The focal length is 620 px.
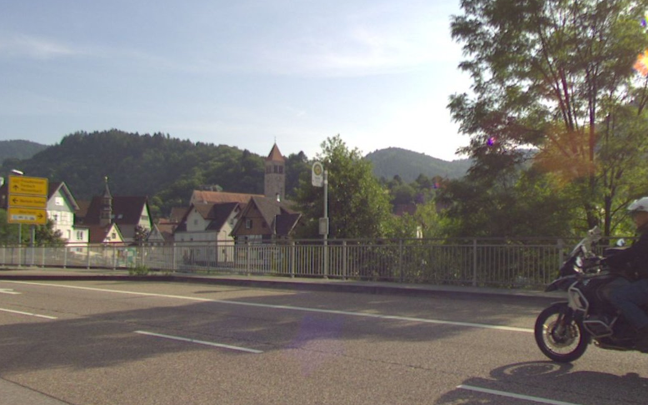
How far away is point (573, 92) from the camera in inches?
698

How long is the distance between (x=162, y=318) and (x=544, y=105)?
50.1 ft

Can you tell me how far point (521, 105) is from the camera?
20693mm

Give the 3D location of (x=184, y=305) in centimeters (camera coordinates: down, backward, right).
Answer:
(221, -1393, -306)

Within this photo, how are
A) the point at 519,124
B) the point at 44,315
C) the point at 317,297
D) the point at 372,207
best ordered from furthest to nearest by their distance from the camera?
the point at 372,207
the point at 519,124
the point at 317,297
the point at 44,315

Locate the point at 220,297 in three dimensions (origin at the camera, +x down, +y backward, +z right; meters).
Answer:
(2.28, -15.45, -2.49)

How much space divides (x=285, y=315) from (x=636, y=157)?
9327 millimetres

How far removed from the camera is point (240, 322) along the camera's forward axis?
34.9ft

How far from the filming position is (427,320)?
10.2m

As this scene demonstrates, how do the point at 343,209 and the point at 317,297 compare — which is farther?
the point at 343,209

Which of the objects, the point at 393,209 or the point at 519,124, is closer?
the point at 519,124

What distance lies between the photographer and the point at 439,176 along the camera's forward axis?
1763 cm

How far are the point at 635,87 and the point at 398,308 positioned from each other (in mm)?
11207

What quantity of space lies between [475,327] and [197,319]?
194 inches

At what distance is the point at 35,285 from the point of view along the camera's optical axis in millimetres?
21071

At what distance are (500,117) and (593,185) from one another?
3.58 m

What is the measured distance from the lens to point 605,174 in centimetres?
1570

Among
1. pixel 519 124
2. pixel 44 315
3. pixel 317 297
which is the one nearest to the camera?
pixel 44 315

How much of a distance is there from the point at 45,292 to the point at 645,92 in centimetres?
1978

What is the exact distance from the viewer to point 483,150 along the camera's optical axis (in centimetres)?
1782

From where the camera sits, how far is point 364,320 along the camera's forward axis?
413 inches

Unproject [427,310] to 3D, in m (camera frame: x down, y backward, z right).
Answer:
(2.02, -11.88, 2.02)

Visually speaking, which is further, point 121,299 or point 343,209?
point 343,209
